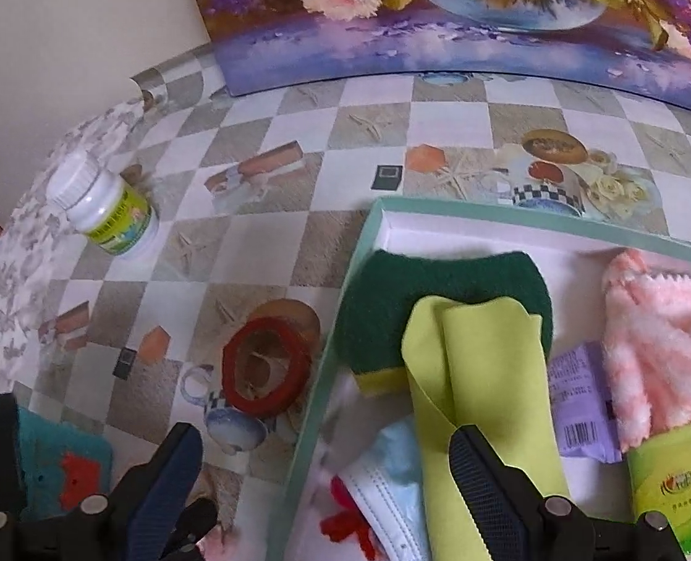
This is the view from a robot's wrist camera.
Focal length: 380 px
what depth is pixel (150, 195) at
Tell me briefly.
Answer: About 34.9 centimeters.
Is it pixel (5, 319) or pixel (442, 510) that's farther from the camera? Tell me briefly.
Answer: That's pixel (5, 319).
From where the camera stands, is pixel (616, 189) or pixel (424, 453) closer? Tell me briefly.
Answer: Pixel (424, 453), by the look of it.
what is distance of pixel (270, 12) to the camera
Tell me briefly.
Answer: Maybe 30.9 centimeters.
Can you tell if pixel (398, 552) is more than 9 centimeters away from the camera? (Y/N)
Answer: Y
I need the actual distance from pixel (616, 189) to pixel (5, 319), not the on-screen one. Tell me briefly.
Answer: Best guess: 66.3 centimeters.
